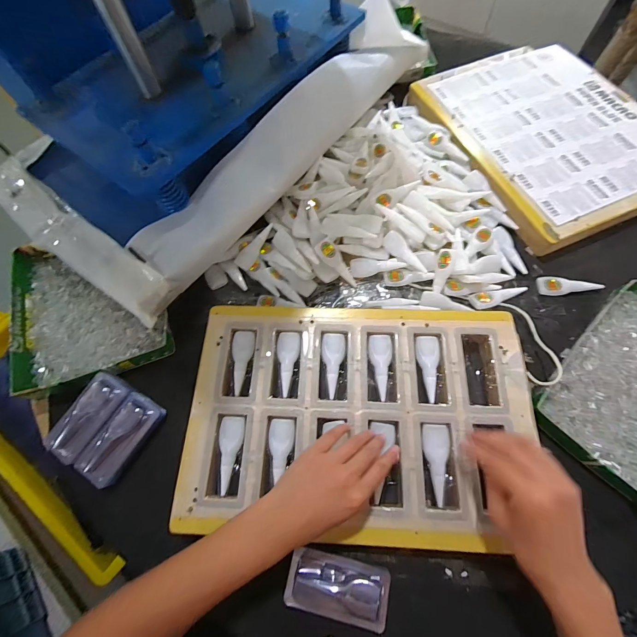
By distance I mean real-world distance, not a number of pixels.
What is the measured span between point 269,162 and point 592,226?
501 mm

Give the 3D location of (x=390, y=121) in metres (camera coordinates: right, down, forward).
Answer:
(0.135, -0.370, 0.610)

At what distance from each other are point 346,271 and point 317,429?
0.235 meters

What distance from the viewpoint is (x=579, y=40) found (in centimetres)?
165.4

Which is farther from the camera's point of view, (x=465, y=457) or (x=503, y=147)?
(x=503, y=147)

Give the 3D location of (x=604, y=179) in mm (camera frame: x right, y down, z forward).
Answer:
(458, -223, 521)

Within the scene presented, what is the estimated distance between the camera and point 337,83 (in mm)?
532

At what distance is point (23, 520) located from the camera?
0.600 meters

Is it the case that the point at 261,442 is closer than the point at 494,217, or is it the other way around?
the point at 261,442

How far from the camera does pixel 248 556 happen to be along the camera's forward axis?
29.0cm

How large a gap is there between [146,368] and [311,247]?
1.054ft

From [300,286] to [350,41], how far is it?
17.59 inches

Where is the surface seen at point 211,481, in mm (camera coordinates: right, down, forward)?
(-125, 191, 379)

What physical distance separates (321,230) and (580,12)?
2160mm

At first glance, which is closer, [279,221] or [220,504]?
[220,504]

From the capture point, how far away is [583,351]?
1.394 ft

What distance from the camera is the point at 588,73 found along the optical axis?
62.7cm

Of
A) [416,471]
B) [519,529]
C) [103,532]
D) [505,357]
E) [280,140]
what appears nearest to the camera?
[519,529]

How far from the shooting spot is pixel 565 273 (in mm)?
505

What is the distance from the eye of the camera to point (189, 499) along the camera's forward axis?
37.4cm

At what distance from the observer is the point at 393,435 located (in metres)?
0.392

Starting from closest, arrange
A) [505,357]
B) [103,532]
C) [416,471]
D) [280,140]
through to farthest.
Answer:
1. [416,471]
2. [505,357]
3. [280,140]
4. [103,532]

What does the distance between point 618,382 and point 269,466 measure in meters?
0.450
